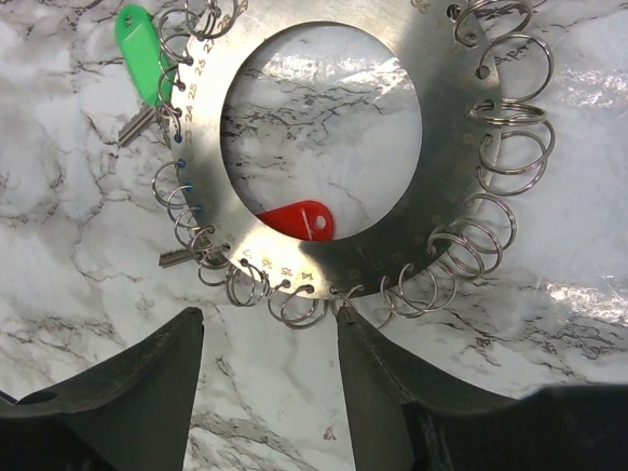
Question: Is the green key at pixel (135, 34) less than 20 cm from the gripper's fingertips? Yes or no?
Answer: Yes.

